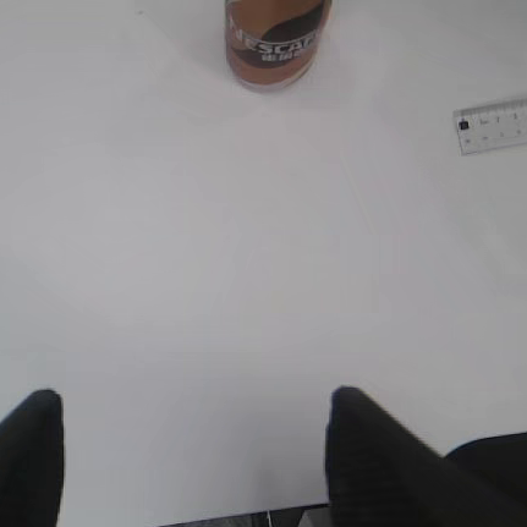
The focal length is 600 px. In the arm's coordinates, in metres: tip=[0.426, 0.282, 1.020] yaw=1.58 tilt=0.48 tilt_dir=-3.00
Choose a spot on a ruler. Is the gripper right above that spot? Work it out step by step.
Ruler: pixel (510, 122)
Spot straight below the gripper: (216, 367)
Gap right in the image ≈ 0.181 m
Gap up in the image ≈ 0.154 m
Image right, in the arm's axes = (cos(yaw), sin(yaw)) = (cos(1.58), sin(1.58)) = (-0.009, 1.000)
Image up, in the arm's axes = (-sin(yaw), cos(yaw)) = (-1.000, -0.009)
Move = gap right × image right + gap up × image up = 0.181 × (-0.009, 1.000) + 0.154 × (-1.000, -0.009) = (-0.156, 0.180) m
Target = tip + move = (0.426, 0.282) + (-0.156, 0.180) = (0.270, 0.462) m
Distance to move = √((-0.156)² + 0.180²) = 0.238 m
Lined up (within 0.02 m)? 0.238 ≥ 0.02, so no
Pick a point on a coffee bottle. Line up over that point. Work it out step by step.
Coffee bottle: pixel (272, 33)
Spot straight below the gripper: (216, 367)
Gap right in the image ≈ 0.030 m
Gap up in the image ≈ 0.178 m
Image right, in the arm's axes = (cos(yaw), sin(yaw)) = (cos(1.58), sin(1.58)) = (-0.009, 1.000)
Image up, in the arm's axes = (-sin(yaw), cos(yaw)) = (-1.000, -0.009)
Move = gap right × image right + gap up × image up = 0.030 × (-0.009, 1.000) + 0.178 × (-1.000, -0.009) = (-0.178, 0.028) m
Target = tip + move = (0.426, 0.282) + (-0.178, 0.028) = (0.248, 0.310) m
Distance to move = √((-0.178)² + 0.028²) = 0.180 m
Lined up before the move (within 0.02 m)? 0.180 ≥ 0.02, so no
